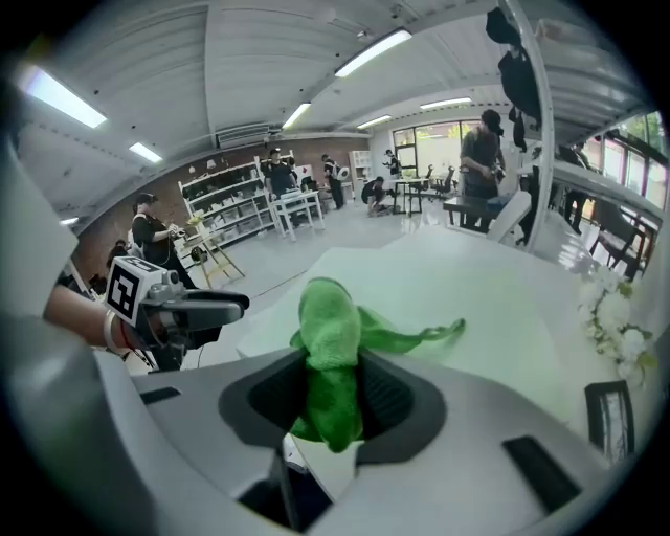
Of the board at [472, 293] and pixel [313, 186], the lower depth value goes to the board at [472, 293].
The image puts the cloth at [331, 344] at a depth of 0.08 metres.
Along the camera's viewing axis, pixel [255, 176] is 3.43 metres out.
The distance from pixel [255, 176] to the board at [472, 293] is 4.68 metres.
